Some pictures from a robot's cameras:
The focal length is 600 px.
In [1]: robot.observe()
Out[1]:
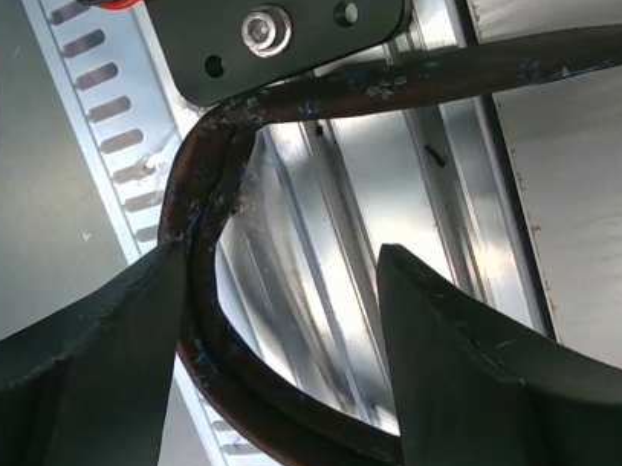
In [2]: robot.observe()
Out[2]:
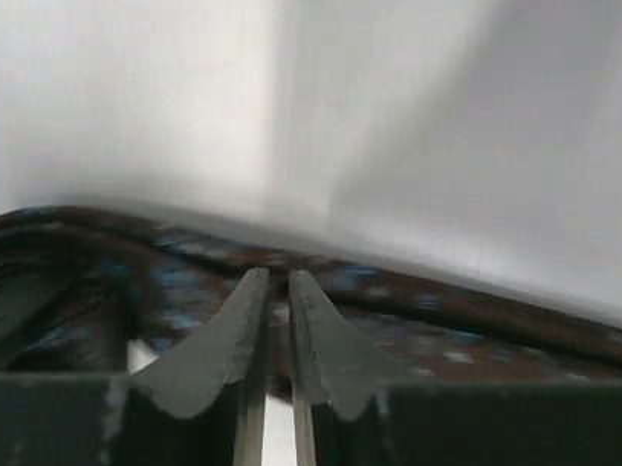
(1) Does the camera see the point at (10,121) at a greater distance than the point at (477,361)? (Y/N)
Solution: Y
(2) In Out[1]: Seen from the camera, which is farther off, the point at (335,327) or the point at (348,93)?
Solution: The point at (335,327)
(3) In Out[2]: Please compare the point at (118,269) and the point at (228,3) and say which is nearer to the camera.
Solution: The point at (228,3)
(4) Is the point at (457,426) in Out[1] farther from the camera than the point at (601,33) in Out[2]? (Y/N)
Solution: N
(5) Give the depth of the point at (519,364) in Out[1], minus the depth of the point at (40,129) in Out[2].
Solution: -6 in
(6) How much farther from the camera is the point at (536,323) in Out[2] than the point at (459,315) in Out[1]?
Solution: 3 in
